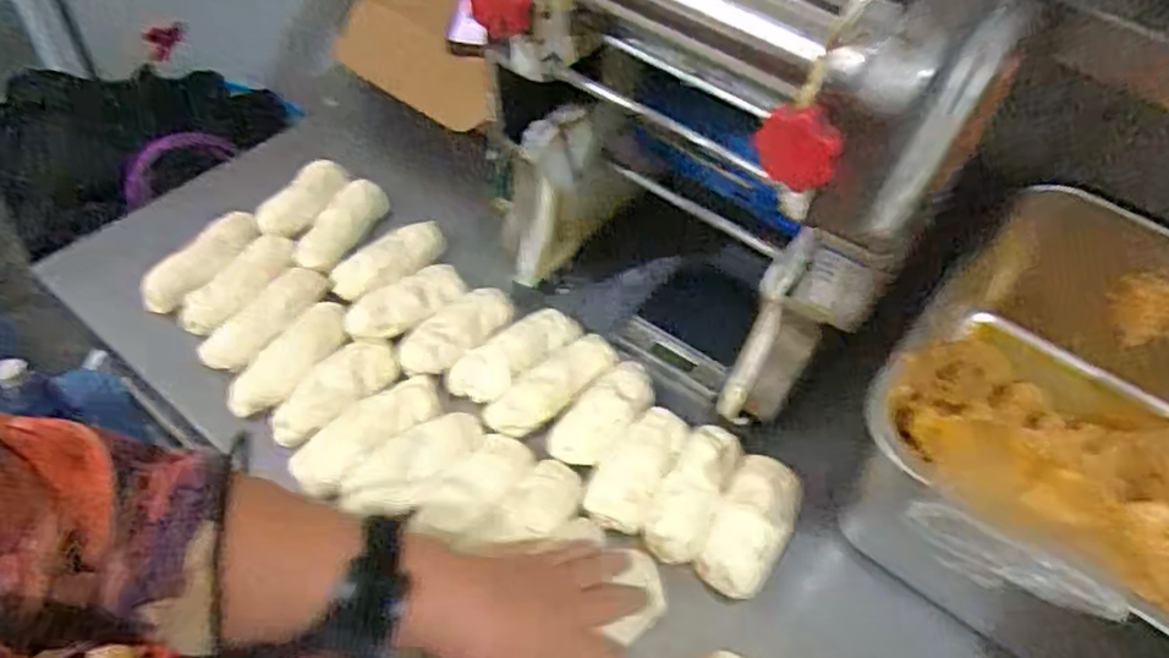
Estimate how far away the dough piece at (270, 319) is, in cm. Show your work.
Endpoints: (208, 367), (317, 271)
Physical size ≈ 12.2 cm
Apparent size = sqrt((317 - 208)^2 + (367 - 271)^2) = 145 px
Focal length ≈ 800 px
Distance = focal length * physical size / apparent size = 800 * 12.2 / 145 = 67.3 cm
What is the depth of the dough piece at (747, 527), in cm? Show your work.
Endpoints: (781, 462), (720, 593)
Physical size ≈ 10.7 cm
Apparent size = sqrt((781 - 720)^2 + (593 - 462)^2) = 145 px
Distance = focal length * physical size / apparent size = 800 * 10.7 / 145 = 59.0 cm
